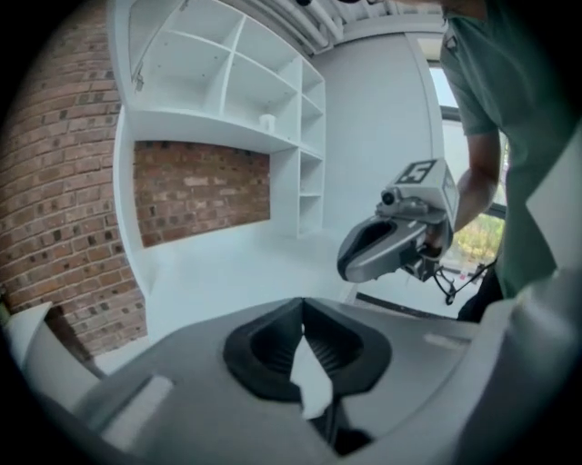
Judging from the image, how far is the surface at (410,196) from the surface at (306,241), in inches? 24.5 inches
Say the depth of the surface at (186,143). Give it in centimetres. 45.8 centimetres
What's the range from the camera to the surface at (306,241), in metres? 0.753 metres
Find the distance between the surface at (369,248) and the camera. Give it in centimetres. 13.2 centimetres
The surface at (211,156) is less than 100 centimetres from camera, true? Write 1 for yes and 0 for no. 1
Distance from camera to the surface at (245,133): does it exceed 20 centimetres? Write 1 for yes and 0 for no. 1
